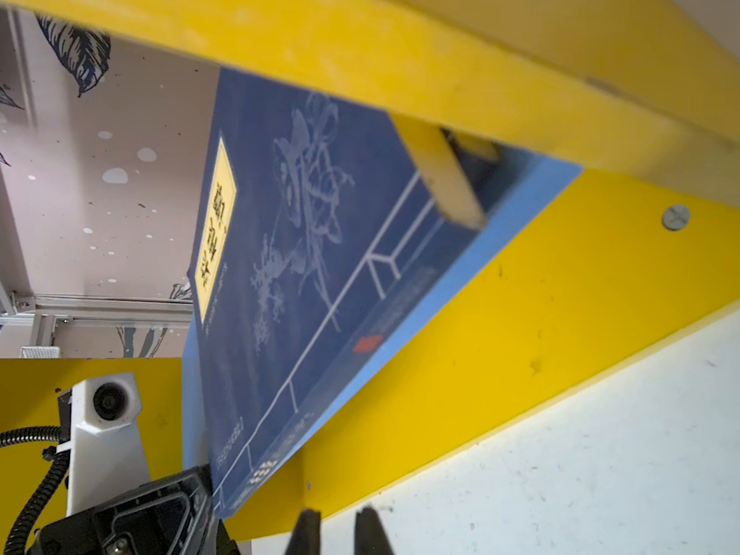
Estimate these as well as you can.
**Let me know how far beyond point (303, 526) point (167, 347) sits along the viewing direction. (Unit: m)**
Taking point (303, 526) as the reference, point (167, 347) is farther away by 0.760 meters.

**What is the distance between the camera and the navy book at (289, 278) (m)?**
The z-distance from the camera to the navy book at (289, 278) is 0.119 meters.

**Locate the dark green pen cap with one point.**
I don't see any dark green pen cap in this image.

